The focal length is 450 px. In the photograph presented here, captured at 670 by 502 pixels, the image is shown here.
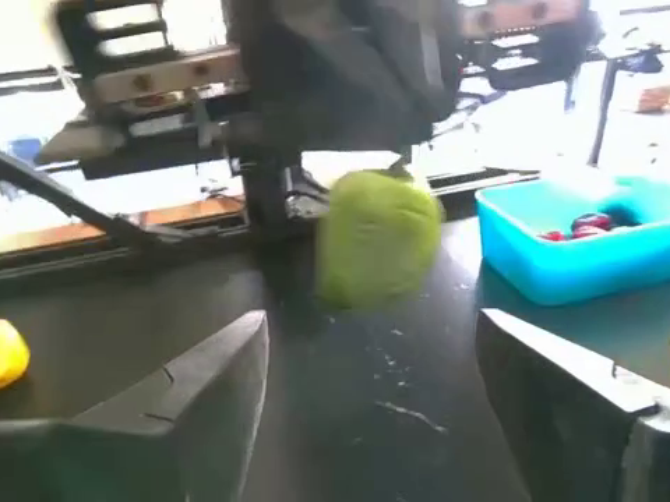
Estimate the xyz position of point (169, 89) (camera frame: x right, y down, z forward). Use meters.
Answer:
(-0.059, -0.057, 0.161)

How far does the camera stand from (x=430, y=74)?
150 mm

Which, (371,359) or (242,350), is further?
(371,359)

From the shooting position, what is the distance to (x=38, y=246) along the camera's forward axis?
556 mm

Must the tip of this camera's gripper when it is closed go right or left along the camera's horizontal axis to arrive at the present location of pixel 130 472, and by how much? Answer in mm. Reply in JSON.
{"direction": "left", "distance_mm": 32}

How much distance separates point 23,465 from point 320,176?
55.7 cm

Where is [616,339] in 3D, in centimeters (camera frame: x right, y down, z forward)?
(21.6, 6.8, 34.6)

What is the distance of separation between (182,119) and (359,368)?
0.234 meters

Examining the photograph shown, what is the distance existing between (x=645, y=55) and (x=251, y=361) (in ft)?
15.466

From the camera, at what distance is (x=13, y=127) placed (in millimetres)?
2953

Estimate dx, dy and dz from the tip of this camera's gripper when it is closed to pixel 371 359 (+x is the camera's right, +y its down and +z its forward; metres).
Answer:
(0.017, 0.065, 0.242)

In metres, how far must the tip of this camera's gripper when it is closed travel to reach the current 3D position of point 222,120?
0.104

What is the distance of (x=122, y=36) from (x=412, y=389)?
10.62 inches

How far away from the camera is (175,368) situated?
73 mm

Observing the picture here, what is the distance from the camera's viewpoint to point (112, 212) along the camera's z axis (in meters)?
0.483

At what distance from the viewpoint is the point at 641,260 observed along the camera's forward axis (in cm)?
37.7

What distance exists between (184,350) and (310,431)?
0.464ft

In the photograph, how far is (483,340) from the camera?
100 millimetres

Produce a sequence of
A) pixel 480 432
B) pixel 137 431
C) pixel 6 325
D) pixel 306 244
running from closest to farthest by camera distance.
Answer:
pixel 137 431 → pixel 480 432 → pixel 6 325 → pixel 306 244

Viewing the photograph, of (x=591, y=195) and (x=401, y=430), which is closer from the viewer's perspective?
(x=401, y=430)

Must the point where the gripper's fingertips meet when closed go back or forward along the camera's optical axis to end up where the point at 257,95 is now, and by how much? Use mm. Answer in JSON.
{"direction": "forward", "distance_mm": 44}

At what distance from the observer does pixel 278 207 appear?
20.98 inches

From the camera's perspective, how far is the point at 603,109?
308.6cm

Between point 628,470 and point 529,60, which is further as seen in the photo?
point 529,60

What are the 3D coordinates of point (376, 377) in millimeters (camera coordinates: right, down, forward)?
(30, 92, 332)

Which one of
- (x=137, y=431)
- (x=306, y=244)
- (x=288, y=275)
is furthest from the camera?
(x=306, y=244)
